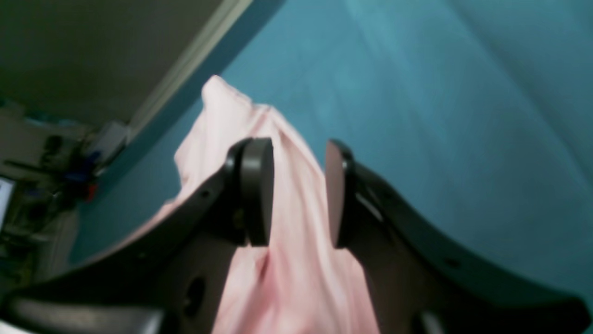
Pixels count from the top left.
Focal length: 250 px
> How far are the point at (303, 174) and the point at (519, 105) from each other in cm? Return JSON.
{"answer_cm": 18.3}
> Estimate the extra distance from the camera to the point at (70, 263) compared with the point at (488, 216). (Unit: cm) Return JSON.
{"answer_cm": 51.0}
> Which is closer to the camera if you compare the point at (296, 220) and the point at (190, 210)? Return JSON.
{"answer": "point at (190, 210)"}
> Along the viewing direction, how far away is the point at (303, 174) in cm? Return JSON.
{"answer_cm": 27.1}
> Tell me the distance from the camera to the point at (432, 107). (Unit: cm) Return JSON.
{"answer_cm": 20.9}
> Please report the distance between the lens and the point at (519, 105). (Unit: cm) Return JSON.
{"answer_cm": 17.2}
